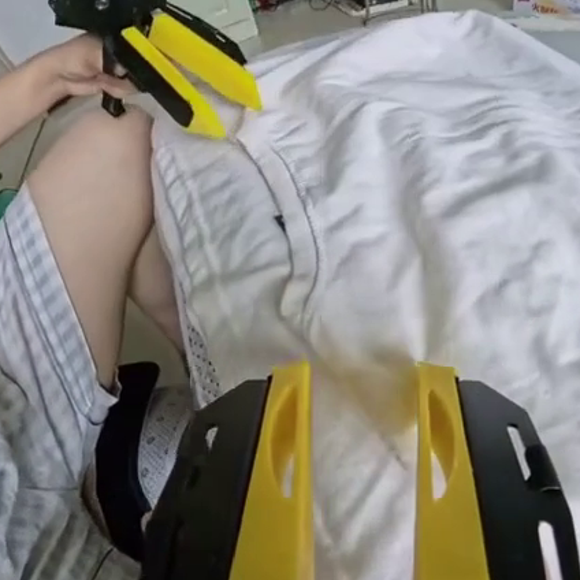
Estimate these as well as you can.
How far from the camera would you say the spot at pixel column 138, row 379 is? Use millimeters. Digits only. 629
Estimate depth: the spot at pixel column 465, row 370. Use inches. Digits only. 7.4
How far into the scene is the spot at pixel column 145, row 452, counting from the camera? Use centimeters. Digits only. 46.9
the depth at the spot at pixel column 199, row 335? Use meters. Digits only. 0.251
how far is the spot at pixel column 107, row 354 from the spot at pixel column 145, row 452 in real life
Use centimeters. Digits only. 13.9
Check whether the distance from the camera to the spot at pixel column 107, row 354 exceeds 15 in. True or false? True
